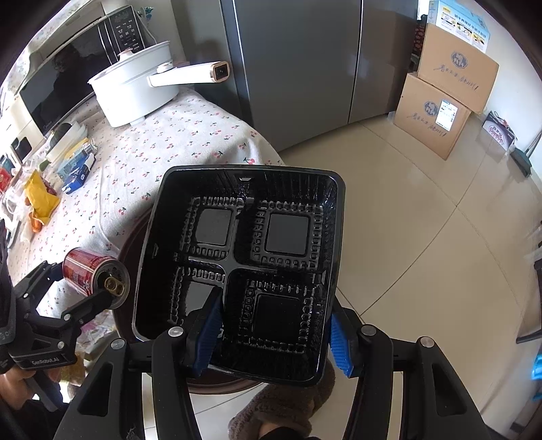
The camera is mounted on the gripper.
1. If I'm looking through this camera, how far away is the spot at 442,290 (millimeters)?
It's roughly 436 millimeters from the lens.
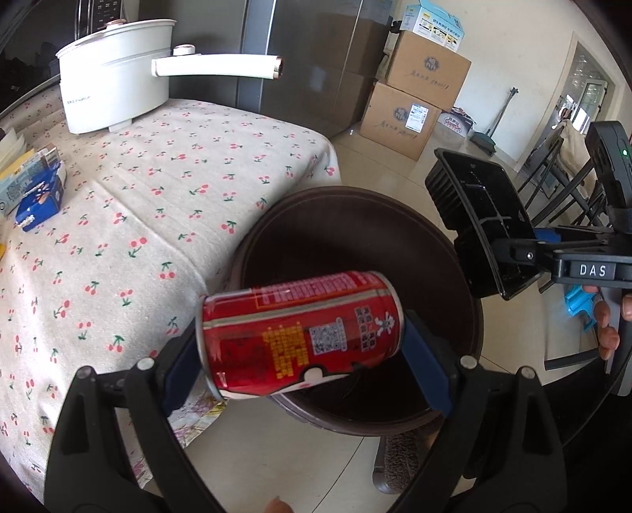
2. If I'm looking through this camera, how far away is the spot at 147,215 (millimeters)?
It's roughly 164 millimeters from the lens.
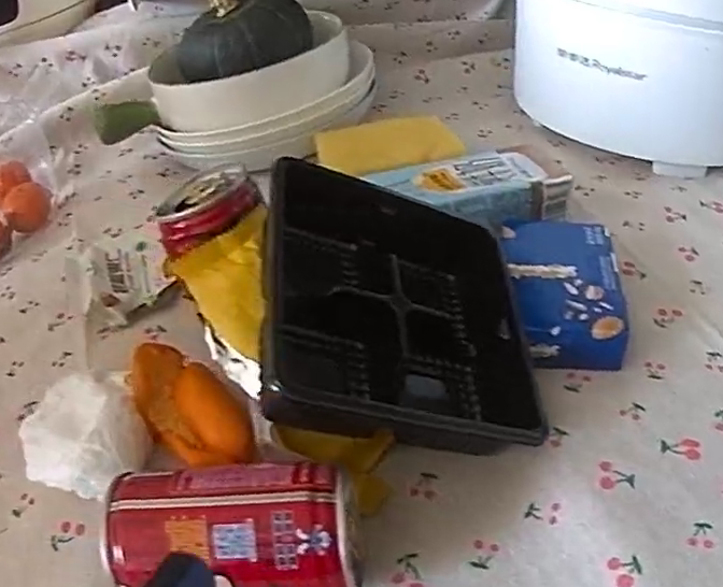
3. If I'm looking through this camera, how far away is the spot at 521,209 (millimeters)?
It's roughly 353 millimeters from the lens.
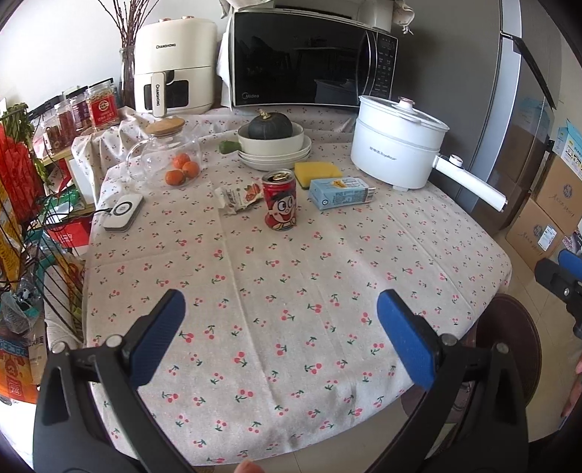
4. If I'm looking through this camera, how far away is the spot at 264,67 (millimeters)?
It's roughly 413 millimeters from the lens.
